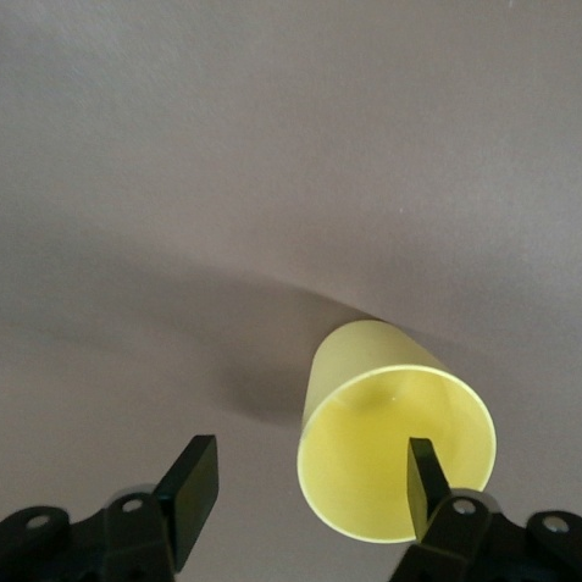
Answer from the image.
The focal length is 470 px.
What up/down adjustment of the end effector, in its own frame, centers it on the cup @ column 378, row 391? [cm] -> up 0.5 cm
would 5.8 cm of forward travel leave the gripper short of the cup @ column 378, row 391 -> yes
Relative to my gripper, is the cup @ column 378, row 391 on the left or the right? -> right
